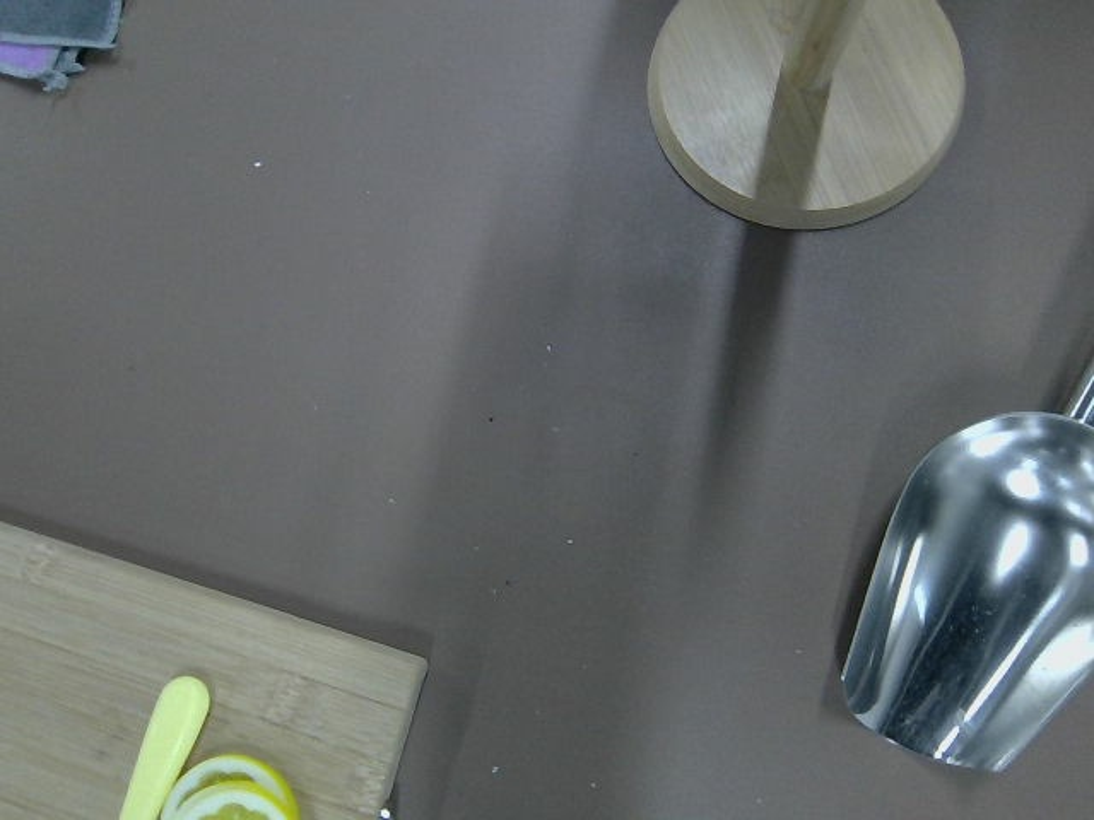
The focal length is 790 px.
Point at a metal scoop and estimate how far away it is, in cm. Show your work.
Position in the image: (975, 590)
Edges: (940, 759), (1044, 414)
Apparent size = √((1044 - 940)² + (759 - 414)²) = 360 px
Real size ≈ 14.8 cm
Distance = focal length · real size / apparent size = 790 · 14.8 / 360 = 32.5 cm
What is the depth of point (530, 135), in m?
0.404
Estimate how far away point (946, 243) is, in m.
0.374
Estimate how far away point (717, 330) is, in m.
0.376
